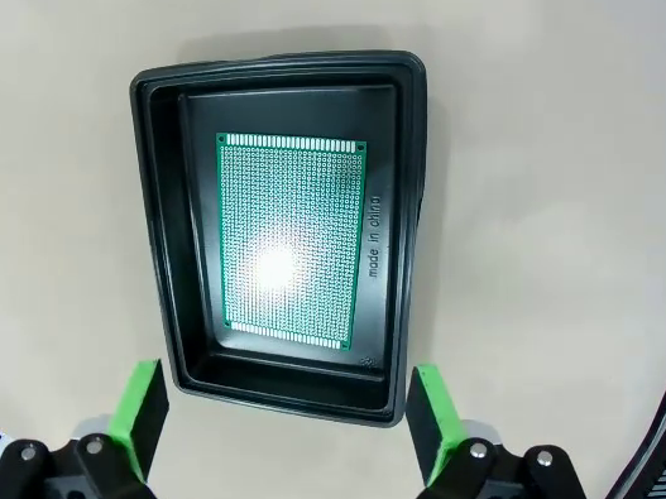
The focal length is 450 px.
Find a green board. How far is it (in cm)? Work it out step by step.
Pixel: (290, 190)
Edges: (219, 236), (359, 245)
Size in pixels = sqrt((359 - 219)**2 + (245 - 236)**2) = 140 px
True size ~ 8.0 cm
Distance = focal length * true size / size in pixels = 450 * 8.0 / 140 = 25.7 cm
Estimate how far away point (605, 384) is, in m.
0.22
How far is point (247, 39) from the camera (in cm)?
21.4
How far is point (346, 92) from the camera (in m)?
0.21
